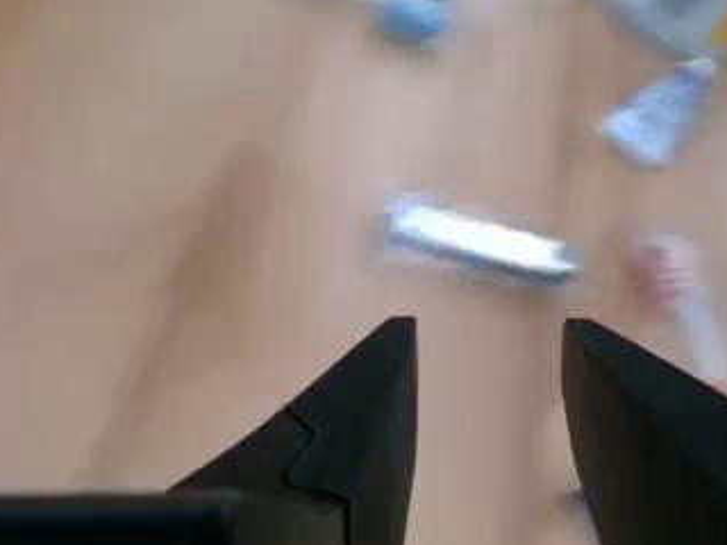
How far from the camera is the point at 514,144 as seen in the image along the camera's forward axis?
342 millimetres

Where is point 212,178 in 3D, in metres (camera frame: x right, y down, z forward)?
(-0.054, -0.034, 0.270)

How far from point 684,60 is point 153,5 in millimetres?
325

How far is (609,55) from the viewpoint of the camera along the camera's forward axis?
1.365 ft

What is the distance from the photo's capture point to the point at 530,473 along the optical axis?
252mm

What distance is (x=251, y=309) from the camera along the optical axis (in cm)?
24.8

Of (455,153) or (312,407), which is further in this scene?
(455,153)

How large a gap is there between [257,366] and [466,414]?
7.4cm

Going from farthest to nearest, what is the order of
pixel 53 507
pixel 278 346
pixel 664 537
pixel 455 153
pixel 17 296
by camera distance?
pixel 455 153 → pixel 278 346 → pixel 17 296 → pixel 664 537 → pixel 53 507

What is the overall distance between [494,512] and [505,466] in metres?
0.016

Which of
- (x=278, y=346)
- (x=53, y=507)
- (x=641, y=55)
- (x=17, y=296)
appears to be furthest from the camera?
(x=641, y=55)

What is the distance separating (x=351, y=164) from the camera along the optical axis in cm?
29.7

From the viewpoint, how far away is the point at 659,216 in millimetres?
353

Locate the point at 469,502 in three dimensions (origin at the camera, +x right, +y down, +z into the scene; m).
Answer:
(0.034, 0.074, 0.239)

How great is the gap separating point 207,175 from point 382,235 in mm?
68

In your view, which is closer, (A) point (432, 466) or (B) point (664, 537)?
(B) point (664, 537)

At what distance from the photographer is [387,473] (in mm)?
81

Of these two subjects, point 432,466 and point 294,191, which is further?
point 294,191

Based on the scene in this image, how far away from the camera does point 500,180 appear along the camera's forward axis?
32.5 cm

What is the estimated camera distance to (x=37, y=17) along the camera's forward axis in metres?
0.281

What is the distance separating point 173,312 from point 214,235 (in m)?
0.033

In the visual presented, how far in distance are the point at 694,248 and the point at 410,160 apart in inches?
5.99

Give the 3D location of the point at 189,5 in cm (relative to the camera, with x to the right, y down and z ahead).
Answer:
(-7.3, -11.4, 31.3)
